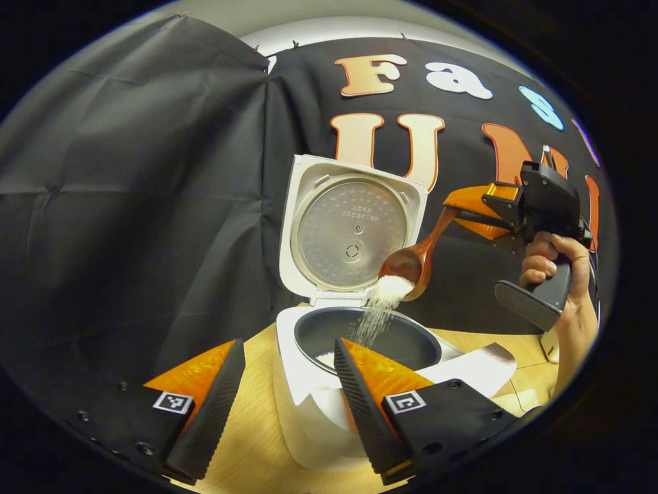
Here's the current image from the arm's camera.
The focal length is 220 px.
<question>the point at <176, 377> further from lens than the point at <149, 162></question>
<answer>Nope</answer>
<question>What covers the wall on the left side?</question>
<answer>black cloth</answer>
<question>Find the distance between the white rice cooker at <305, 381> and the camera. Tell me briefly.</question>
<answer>The range from the camera to the white rice cooker at <305, 381> is 6.2in.</answer>
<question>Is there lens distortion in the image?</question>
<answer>yes, strong fisheye distortion</answer>
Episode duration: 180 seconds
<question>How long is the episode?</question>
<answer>180 seconds</answer>
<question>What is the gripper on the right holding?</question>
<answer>a brown spoon or scoop</answer>
